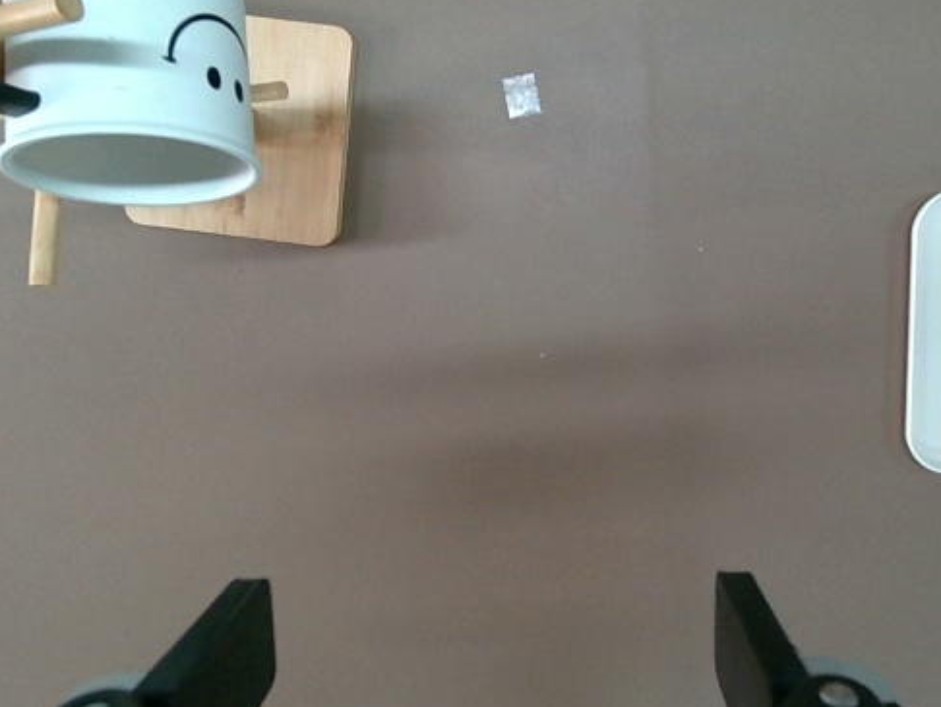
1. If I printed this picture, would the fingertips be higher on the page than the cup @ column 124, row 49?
No.
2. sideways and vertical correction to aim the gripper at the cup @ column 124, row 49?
Left: 14.4 cm / up: 14.7 cm.
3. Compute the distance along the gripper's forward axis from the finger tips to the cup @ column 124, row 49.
12.2 cm.
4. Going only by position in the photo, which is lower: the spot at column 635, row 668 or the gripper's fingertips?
The spot at column 635, row 668.
